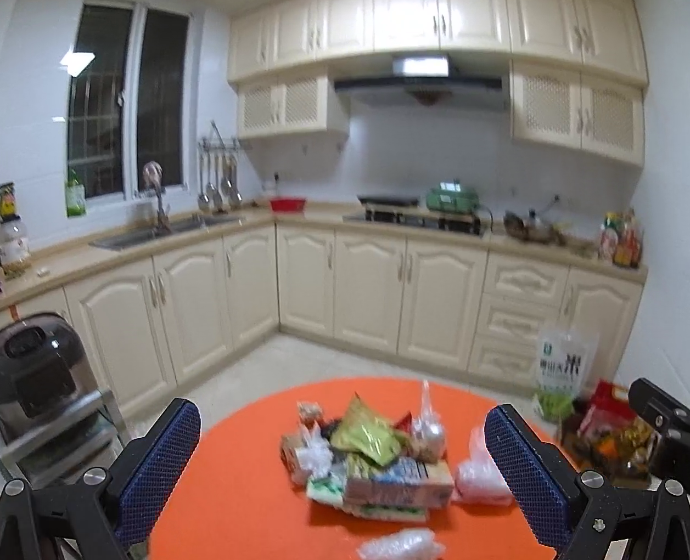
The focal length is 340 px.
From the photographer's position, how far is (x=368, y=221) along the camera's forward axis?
5.947 ft

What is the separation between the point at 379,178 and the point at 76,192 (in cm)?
174.8

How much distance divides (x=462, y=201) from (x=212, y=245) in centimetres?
119.3

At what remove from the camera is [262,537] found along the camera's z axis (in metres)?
0.32

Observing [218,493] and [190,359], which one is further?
[190,359]

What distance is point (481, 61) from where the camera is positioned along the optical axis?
1440mm

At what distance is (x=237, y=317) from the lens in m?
1.78

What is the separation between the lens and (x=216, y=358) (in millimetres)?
1667

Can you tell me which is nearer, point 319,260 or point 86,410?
point 86,410

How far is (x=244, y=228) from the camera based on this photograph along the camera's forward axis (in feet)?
5.62

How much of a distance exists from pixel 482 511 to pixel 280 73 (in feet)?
7.50

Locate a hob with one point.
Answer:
(414,214)

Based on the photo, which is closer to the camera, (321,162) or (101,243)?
(101,243)

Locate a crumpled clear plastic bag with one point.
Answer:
(482, 477)

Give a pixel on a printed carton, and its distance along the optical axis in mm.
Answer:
[397, 480], 355 mm

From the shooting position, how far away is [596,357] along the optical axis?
1320 mm

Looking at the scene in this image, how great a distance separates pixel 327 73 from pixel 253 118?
0.60m

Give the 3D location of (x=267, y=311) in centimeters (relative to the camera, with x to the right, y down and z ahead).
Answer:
(-45.7, 18.1, 200.5)

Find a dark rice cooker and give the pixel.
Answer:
[35,367]

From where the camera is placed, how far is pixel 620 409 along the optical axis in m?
0.96

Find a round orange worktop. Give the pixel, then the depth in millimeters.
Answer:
(241, 543), 303 millimeters

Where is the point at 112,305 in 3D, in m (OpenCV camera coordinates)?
(-0.874, 0.076, 1.096)

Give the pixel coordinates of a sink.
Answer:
[147,236]
